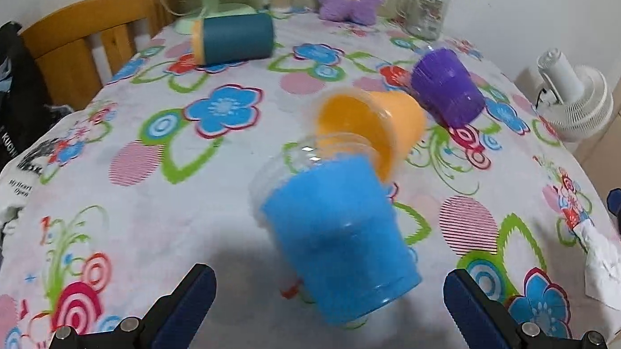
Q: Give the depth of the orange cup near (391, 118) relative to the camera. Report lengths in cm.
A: Roughly 15.9 cm.
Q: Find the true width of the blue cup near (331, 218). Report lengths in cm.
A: Roughly 5.5 cm.
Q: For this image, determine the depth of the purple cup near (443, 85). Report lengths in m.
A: Close to 0.254 m.
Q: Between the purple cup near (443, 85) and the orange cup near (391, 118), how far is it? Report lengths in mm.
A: Just about 141 mm.
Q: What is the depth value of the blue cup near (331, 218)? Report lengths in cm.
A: 11.6 cm or so.
